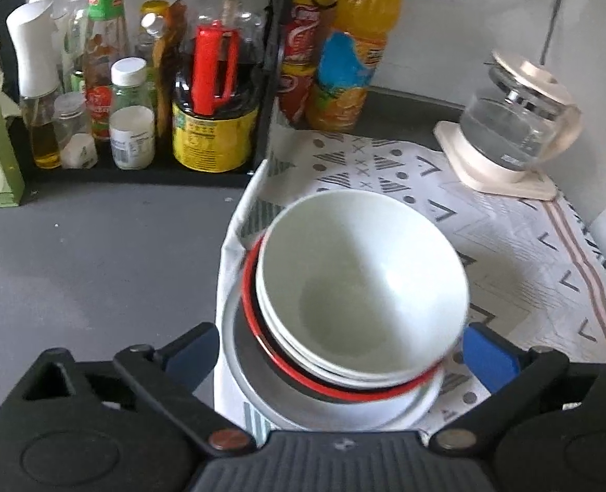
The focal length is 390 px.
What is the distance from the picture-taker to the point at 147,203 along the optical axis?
42.0 cm

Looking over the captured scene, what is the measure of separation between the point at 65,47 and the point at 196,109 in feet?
0.759

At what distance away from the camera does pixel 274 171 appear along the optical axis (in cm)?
48.3

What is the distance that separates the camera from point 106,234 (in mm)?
385

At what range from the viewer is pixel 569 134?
522 millimetres

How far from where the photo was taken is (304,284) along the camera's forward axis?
0.314 metres

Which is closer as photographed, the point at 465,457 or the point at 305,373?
the point at 465,457

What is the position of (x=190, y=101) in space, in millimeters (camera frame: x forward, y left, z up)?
(372, 120, 148)

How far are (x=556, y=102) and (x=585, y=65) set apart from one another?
11.46 inches

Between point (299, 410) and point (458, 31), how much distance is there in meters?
0.577

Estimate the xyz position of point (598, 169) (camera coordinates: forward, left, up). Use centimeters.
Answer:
(82.2, -80.5, 20.7)

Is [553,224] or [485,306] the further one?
[553,224]

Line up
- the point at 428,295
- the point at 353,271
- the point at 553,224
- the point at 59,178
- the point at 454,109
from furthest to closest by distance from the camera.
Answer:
1. the point at 454,109
2. the point at 553,224
3. the point at 59,178
4. the point at 353,271
5. the point at 428,295

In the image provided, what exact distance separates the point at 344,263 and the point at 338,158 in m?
0.242

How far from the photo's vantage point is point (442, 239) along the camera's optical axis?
288 millimetres

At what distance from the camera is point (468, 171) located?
1.786 ft

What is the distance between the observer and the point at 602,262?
20.75 inches
